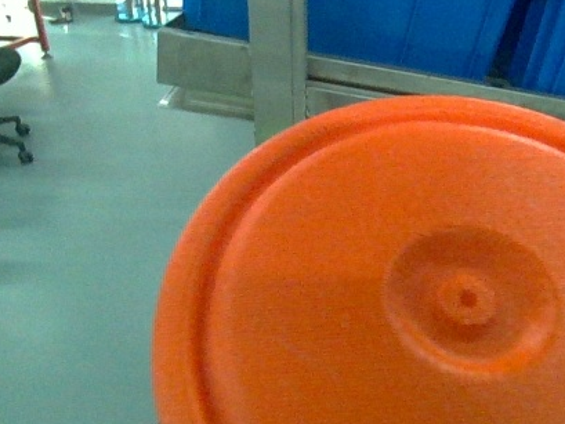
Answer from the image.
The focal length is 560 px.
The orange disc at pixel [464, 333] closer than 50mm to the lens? Nope.
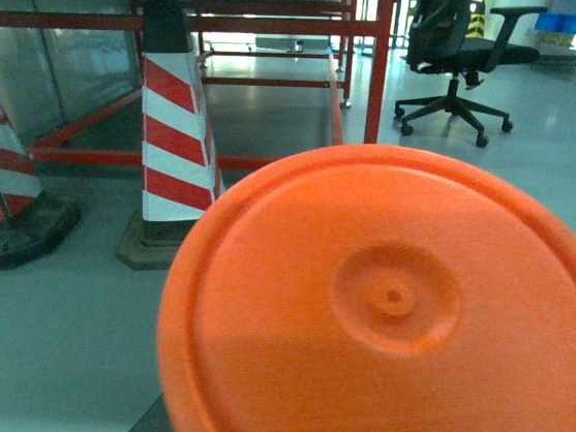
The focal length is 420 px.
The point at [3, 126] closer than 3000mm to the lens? Yep.
